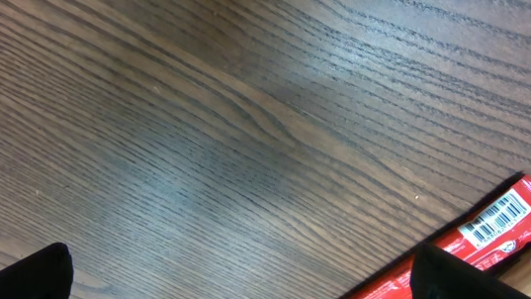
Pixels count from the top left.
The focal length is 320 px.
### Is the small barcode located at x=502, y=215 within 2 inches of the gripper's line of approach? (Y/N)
N

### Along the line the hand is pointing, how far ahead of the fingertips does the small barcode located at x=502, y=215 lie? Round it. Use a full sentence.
The gripper's remaining advance to be level with the small barcode located at x=502, y=215 is 6 centimeters.

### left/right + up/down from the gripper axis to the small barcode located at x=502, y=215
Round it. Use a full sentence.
It's 14 centimeters right and 3 centimeters down in the gripper's frame.

